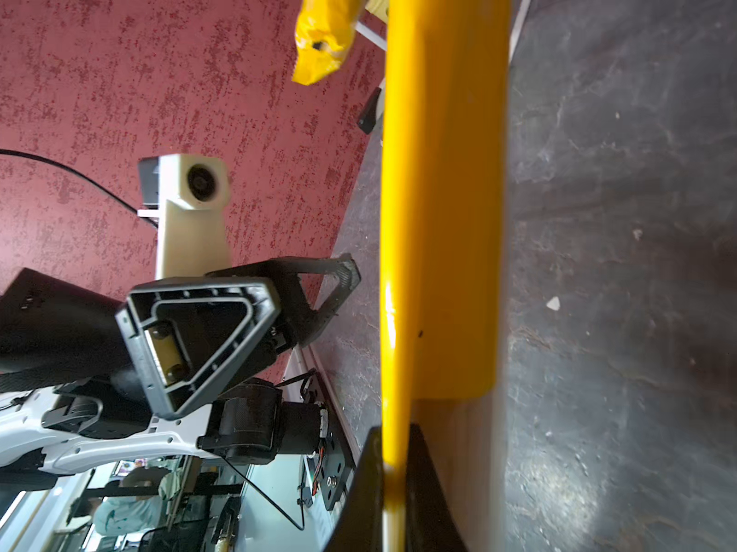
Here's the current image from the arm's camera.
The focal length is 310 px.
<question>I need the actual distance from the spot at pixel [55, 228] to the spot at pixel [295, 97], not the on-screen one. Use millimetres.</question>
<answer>Around 469 millimetres.</answer>
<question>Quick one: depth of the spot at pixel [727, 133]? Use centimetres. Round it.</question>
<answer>Around 14 centimetres.</answer>
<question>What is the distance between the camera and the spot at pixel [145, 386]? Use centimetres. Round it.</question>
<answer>Around 17 centimetres.</answer>
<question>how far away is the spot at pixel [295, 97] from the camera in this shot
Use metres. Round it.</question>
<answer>Around 0.63 metres.</answer>
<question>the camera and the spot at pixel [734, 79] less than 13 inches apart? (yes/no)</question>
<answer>Yes.</answer>
